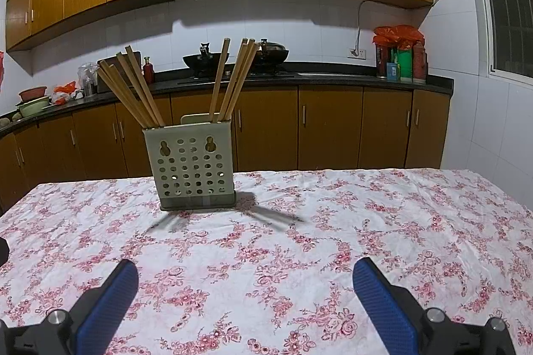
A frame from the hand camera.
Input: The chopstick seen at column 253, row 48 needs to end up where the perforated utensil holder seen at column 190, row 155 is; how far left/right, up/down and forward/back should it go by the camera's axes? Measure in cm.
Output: left by 9.2; down by 12.3; forward by 9.2
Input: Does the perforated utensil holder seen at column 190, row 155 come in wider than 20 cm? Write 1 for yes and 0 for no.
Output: 0
